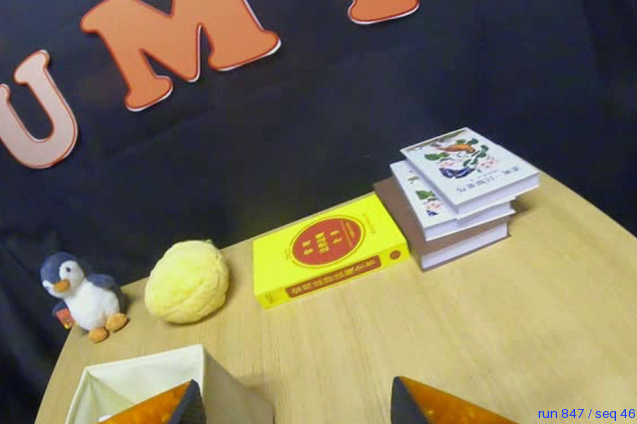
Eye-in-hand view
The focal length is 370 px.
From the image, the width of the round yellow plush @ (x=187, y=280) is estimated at 14.6 cm.
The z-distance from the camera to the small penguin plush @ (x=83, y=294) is 65.5 cm.
